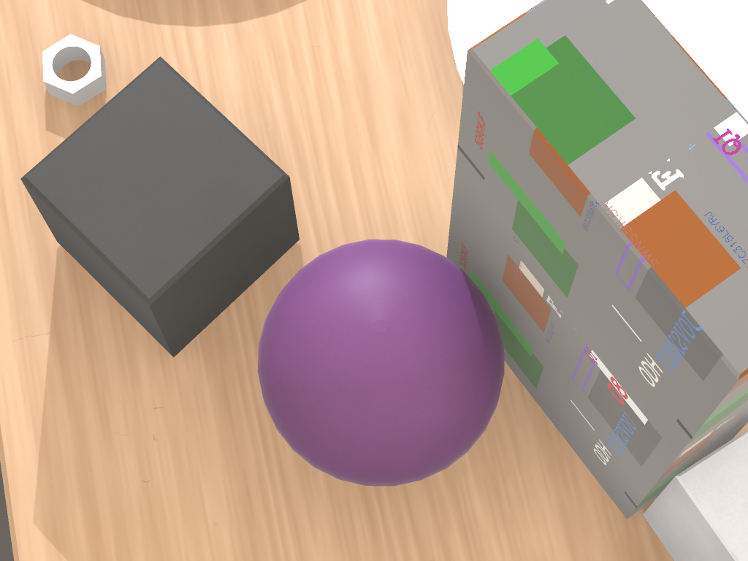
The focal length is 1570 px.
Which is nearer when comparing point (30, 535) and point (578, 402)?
point (578, 402)

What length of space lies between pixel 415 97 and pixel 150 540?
6.73 inches

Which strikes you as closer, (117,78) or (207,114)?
(207,114)

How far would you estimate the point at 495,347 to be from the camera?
1.473ft

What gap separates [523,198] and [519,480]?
5.28 inches

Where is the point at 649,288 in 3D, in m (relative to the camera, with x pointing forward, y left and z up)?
(0.343, -0.060, -0.002)

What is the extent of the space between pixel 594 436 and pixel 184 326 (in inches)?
5.13

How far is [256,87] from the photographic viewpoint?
20.97 inches

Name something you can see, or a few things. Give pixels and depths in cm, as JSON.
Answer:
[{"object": "ball", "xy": [380, 362], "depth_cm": 42.7}, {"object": "nut", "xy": [66, 55], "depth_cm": 53.2}]

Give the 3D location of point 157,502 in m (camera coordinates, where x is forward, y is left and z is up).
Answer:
(0.487, 0.067, -0.069)

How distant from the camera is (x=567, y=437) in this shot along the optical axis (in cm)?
48.8

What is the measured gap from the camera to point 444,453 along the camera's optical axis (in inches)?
17.48

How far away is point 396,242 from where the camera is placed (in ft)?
1.49

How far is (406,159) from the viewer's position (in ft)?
1.72

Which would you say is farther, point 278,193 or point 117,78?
point 117,78

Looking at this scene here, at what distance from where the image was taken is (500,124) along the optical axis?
0.36 m

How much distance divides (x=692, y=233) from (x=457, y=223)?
12.0cm

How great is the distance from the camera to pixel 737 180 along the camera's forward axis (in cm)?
34.2
